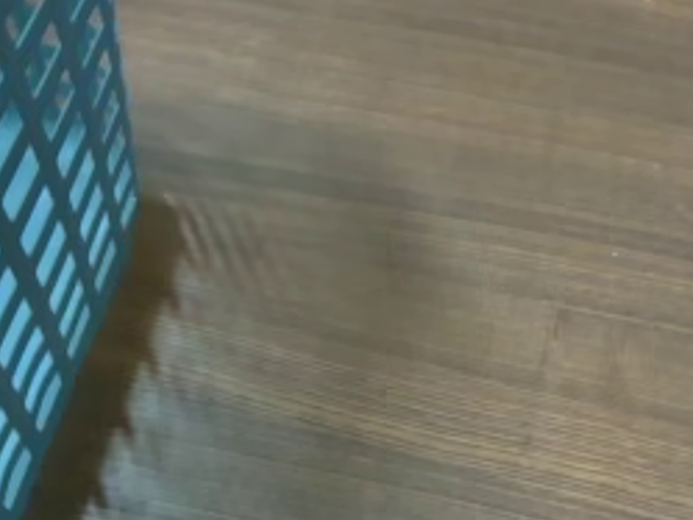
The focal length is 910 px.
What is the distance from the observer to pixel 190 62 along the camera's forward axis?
57.8 cm

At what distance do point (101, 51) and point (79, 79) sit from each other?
0.077 feet

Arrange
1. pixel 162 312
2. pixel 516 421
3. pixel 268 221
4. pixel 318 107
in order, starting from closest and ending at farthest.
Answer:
pixel 516 421 → pixel 162 312 → pixel 268 221 → pixel 318 107

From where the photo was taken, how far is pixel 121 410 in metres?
0.45

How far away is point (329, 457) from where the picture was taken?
436 millimetres

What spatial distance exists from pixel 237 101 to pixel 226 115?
12 mm

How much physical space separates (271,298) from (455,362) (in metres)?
0.10

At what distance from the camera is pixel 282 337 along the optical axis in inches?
18.59

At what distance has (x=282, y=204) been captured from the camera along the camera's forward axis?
1.703 ft

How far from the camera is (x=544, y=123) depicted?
0.55 metres

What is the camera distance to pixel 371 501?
42.4 centimetres

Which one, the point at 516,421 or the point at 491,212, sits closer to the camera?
the point at 516,421

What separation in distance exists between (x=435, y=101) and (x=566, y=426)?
221 millimetres

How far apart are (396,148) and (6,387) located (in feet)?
0.91

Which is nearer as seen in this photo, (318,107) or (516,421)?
(516,421)

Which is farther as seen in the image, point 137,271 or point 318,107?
point 318,107

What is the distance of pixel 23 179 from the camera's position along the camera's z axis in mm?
319

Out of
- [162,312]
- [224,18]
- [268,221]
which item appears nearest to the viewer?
[162,312]

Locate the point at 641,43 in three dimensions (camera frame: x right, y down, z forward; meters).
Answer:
(0.190, -0.139, 0.587)

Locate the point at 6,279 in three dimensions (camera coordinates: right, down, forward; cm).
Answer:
(-11.8, 0.7, 32.1)

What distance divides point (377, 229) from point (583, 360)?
0.441ft

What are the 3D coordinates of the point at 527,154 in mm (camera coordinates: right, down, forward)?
(107, -62, 537)

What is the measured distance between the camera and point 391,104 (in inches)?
22.02
